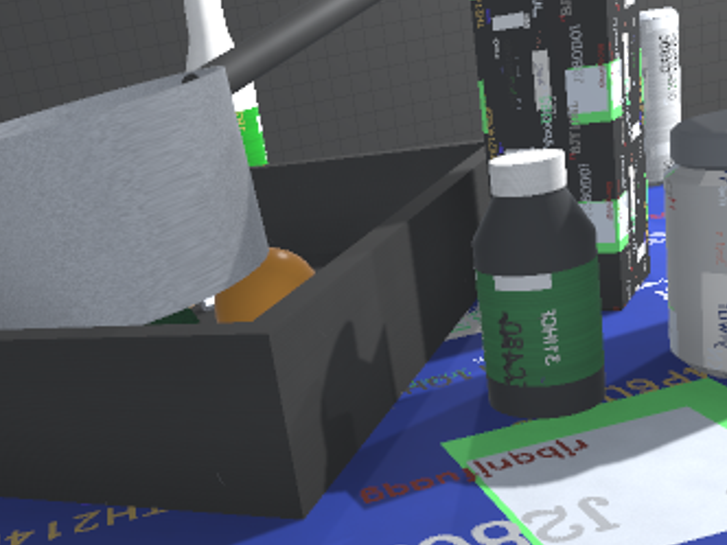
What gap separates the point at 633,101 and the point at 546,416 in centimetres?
21.2

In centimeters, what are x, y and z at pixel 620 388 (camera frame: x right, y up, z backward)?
(11.2, -5.2, -42.7)

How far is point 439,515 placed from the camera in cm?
34.0

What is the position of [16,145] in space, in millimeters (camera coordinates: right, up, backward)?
(-147, 53, -396)

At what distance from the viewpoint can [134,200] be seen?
41.6cm

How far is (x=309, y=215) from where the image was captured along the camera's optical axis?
74.5cm

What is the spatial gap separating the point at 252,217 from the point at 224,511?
0.168 m

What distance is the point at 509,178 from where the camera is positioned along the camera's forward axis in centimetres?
39.5

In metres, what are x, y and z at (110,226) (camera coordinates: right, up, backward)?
(-0.112, 0.020, -0.413)

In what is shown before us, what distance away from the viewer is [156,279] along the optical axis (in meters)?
0.427

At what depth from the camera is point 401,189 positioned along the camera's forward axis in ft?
2.341

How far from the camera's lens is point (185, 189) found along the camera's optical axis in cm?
43.1

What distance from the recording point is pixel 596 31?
0.492 m

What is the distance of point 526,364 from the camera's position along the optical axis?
40.3 centimetres
